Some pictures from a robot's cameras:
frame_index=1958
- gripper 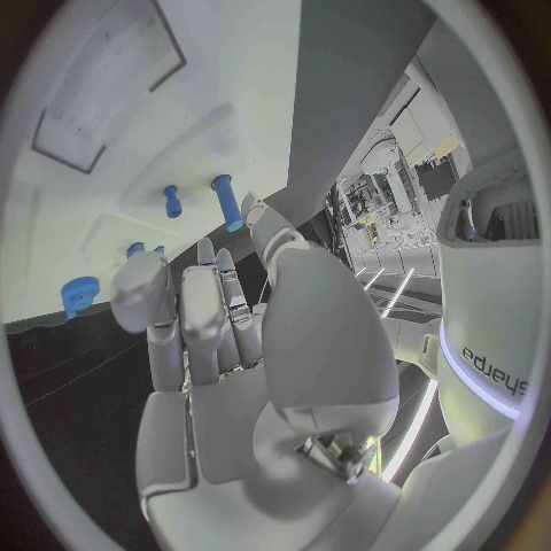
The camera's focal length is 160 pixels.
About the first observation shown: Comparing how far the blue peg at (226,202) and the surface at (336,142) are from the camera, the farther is the surface at (336,142).
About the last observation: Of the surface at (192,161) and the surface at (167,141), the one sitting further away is the surface at (192,161).
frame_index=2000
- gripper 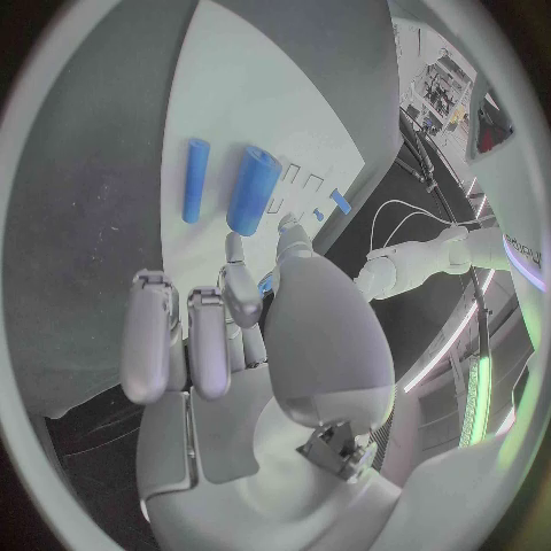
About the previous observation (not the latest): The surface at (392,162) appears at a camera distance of 184.9 cm.
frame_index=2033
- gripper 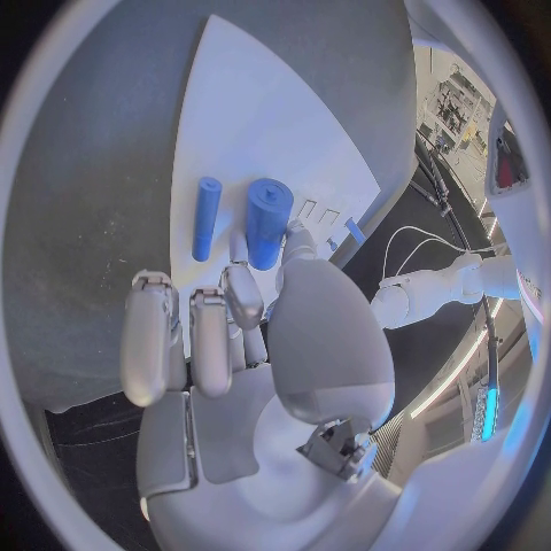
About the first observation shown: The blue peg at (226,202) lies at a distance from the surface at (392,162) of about 306.5 cm.
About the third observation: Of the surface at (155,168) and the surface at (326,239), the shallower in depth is the surface at (155,168).
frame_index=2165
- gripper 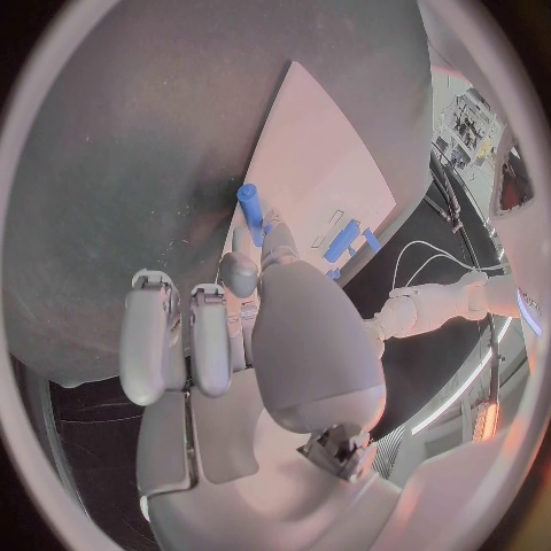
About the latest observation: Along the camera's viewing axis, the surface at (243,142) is 8.6 cm out.
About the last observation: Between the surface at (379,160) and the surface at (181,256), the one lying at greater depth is the surface at (379,160).
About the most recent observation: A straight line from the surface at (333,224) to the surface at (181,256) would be 17.5 cm long.
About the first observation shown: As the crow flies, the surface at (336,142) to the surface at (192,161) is 20.0 cm.
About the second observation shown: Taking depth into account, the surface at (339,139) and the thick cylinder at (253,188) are 16.5 cm apart.
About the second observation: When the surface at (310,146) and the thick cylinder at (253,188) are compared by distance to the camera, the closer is the thick cylinder at (253,188).
